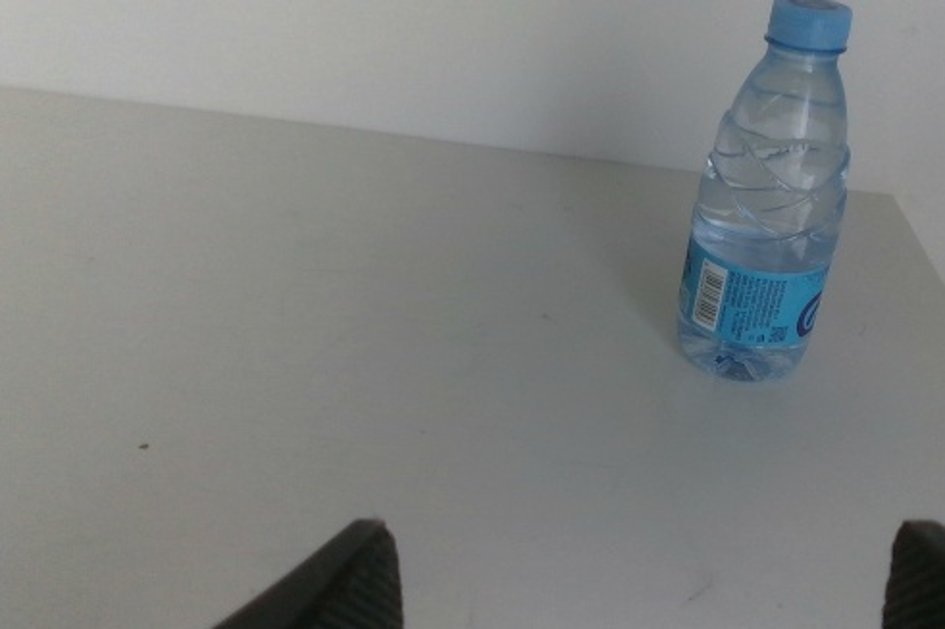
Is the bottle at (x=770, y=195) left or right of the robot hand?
right
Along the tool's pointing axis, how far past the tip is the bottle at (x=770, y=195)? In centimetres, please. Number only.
26.4
